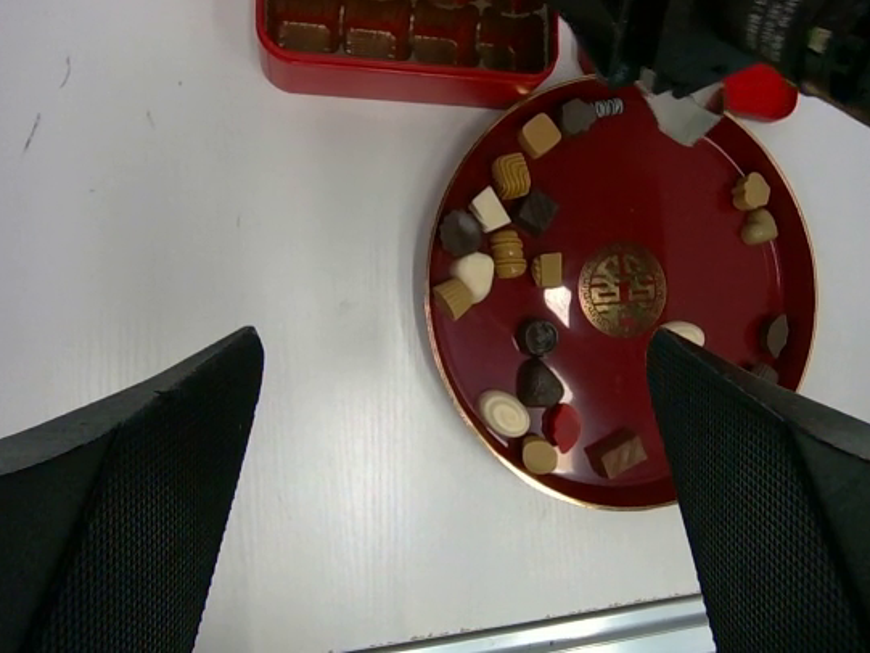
Question: How far back from the lens is the red plate? Answer in a sentence.
Answer: The distance from the camera to the red plate is 467 mm.

Question: In the real world, how wide is the chocolate at x=539, y=388? Answer in a sentence.
Answer: Side to side, the width of the chocolate at x=539, y=388 is about 33 mm.

Question: Distance of the chocolate at x=539, y=388 from the lens? Answer in a sentence.
Answer: From the viewpoint of this photo, the chocolate at x=539, y=388 is 420 mm away.

